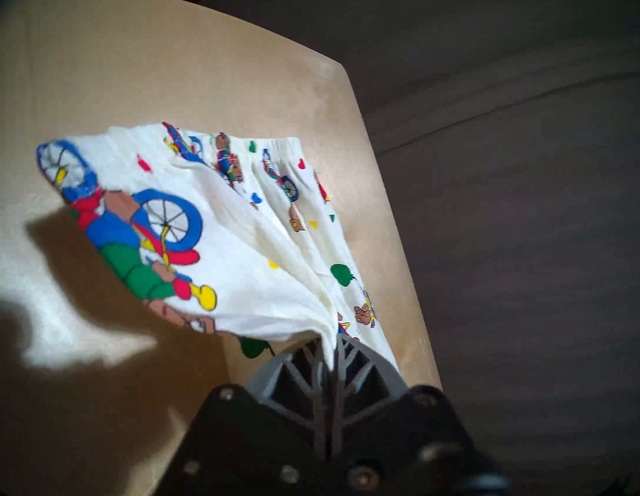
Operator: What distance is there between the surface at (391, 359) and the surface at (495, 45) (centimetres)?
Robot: The distance is about 92.8 centimetres.
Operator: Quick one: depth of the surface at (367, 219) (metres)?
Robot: Estimated at 0.404 metres.
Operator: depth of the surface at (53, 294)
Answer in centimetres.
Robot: The depth is 11.2 centimetres.
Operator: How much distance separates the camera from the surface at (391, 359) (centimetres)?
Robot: About 34.5 centimetres from the camera.
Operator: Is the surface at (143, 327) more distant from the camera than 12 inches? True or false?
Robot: false
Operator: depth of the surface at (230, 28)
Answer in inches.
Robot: Around 9.9 inches.
